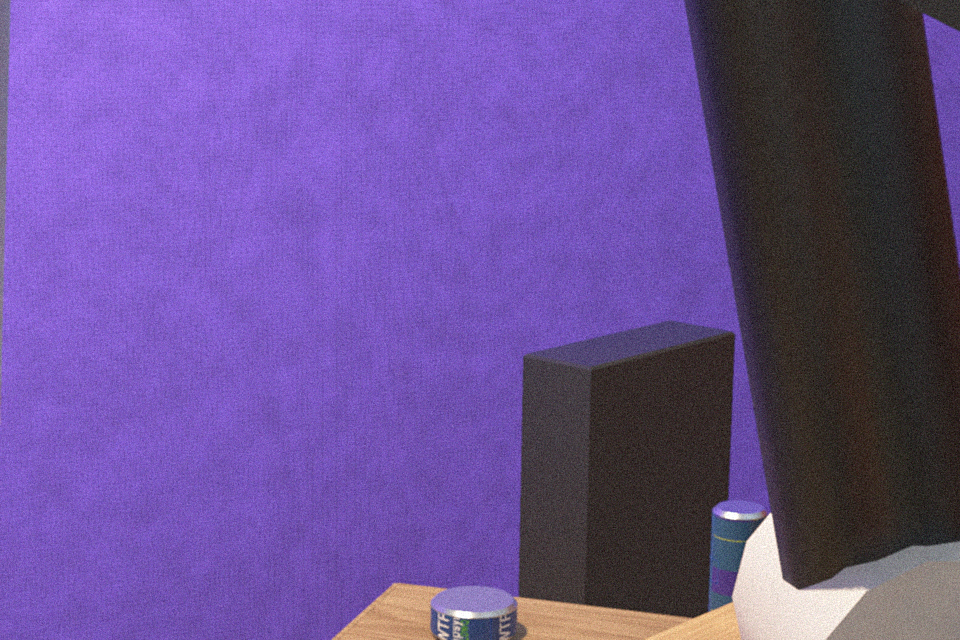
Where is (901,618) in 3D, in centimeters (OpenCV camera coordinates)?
(14.8, 10.5, 70.4)

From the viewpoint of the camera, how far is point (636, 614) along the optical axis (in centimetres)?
201.7

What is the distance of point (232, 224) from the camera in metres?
3.124

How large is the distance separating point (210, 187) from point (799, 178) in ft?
8.093

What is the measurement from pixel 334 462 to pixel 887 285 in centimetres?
262.7

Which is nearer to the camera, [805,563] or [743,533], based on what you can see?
[805,563]

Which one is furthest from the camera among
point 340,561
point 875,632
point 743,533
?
point 340,561

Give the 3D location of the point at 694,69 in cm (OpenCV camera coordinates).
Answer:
(37.2, -43.4, 346.4)

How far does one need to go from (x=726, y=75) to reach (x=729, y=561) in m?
1.263

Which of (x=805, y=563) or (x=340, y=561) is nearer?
(x=805, y=563)

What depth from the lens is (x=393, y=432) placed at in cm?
332.4

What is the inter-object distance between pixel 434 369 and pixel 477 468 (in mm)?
199

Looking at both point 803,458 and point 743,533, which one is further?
point 743,533

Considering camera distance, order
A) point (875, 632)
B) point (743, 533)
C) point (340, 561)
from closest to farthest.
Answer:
1. point (875, 632)
2. point (743, 533)
3. point (340, 561)

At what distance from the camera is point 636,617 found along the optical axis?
2.008 m

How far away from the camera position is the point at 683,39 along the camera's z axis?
3442mm

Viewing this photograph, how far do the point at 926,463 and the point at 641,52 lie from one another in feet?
9.008

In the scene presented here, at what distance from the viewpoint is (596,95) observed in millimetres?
3383

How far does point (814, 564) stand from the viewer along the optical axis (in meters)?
0.735

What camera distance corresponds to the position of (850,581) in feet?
2.346

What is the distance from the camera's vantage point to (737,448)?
3658mm

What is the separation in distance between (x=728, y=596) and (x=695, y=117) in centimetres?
168.8

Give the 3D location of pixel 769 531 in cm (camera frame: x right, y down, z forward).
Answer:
(11.6, 8.5, 80.3)
